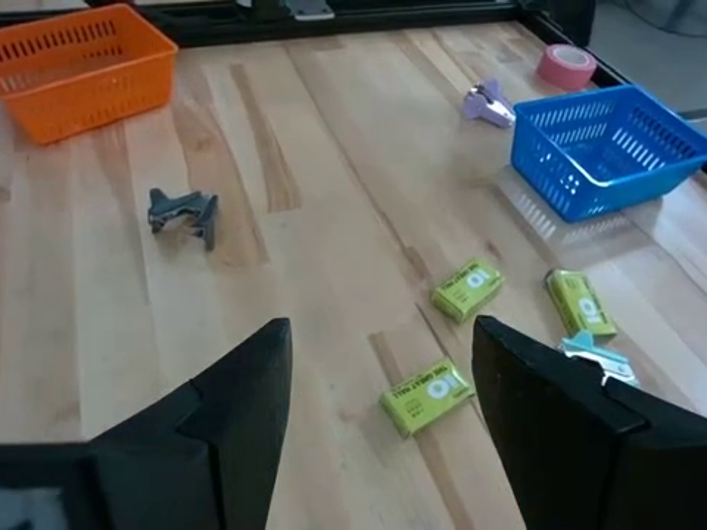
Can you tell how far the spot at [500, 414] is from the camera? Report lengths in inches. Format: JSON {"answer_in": 3.6}
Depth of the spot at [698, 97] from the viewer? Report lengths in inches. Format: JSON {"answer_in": 89.8}
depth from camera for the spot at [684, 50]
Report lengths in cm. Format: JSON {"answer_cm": 258.0}
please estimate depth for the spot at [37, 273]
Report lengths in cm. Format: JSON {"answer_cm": 32.8}
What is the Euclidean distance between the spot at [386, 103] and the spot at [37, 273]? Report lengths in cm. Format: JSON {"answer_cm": 35.4}
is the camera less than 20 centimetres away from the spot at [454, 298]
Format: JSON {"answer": false}
